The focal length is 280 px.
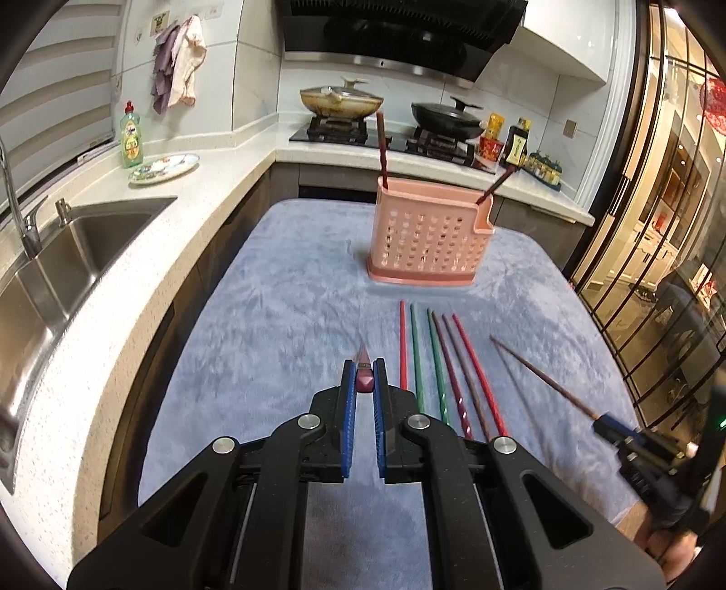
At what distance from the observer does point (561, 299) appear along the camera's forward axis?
467mm

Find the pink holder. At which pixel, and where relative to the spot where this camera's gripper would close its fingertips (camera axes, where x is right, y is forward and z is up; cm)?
(427,241), offset (9.0, 25.6, 11.1)

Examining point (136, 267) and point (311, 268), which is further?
point (311, 268)

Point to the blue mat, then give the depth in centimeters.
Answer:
[282,318], 35.1 centimeters

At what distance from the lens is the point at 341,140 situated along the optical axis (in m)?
0.855

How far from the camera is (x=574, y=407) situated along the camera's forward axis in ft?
0.929

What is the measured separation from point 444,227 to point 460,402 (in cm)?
23.6

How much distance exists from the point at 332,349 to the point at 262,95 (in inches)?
41.87

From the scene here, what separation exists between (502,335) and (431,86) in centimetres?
127.0

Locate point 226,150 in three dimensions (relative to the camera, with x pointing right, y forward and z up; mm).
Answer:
(-415, 690, 436)

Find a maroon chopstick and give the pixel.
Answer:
(364, 369)

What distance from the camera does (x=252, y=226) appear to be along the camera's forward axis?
2.205ft

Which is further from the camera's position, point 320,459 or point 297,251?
point 297,251

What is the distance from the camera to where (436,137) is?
0.988m

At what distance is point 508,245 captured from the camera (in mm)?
596

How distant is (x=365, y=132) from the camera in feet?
3.082

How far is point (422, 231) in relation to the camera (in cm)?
37.6

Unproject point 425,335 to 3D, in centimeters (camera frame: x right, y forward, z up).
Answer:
(8.1, 36.0, -5.4)

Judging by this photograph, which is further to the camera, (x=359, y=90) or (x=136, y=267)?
(x=359, y=90)

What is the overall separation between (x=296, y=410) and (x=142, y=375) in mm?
183
